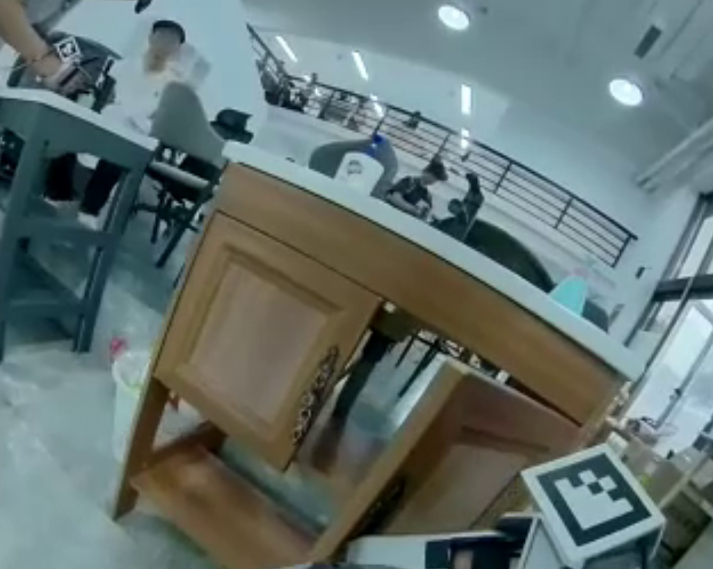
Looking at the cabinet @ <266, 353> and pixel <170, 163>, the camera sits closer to the cabinet @ <266, 353>.
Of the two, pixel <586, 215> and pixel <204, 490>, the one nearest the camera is pixel <204, 490>.
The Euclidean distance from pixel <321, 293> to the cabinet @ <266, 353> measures 11 cm.
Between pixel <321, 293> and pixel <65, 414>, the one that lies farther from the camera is pixel <65, 414>.
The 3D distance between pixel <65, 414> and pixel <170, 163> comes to 128 cm.
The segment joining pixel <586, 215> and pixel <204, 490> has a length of 695 cm.
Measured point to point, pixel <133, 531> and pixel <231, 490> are 24 cm apart.
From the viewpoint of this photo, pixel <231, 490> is 64 cm away.
